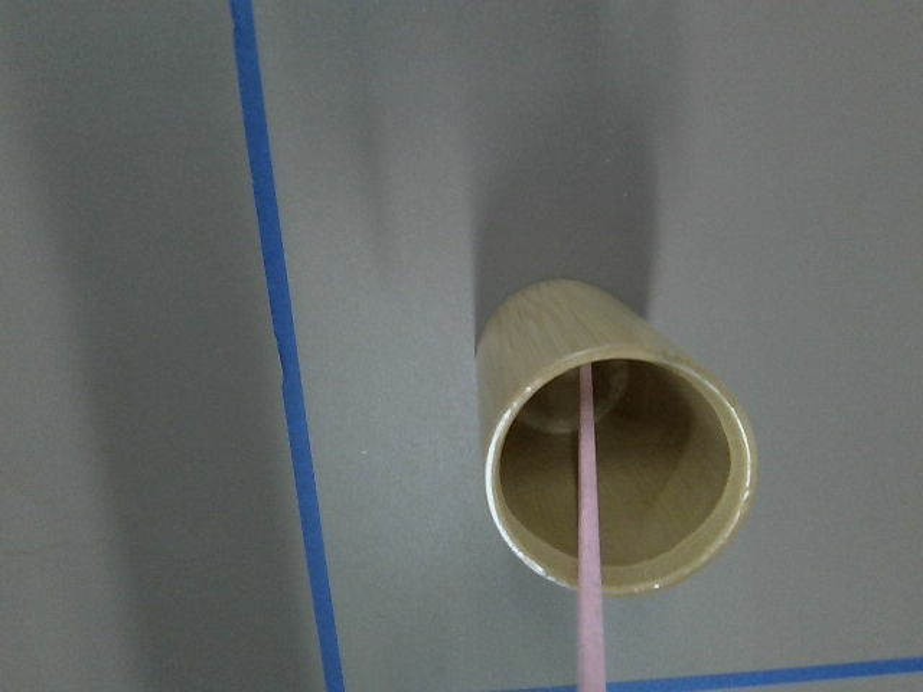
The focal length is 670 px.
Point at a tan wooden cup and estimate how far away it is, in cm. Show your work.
Pixel: (652, 539)
Endpoints: (513, 550), (674, 348)
Size in pixels = √((674 − 513)² + (550 − 348)²) = 258 px
Real size ≈ 7.4 cm
Distance from the camera = focal length × real size ÷ size in pixels = 670 × 7.4 ÷ 258 = 19.2 cm
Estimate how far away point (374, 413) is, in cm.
32.7
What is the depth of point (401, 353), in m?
0.320
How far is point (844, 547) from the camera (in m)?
0.347
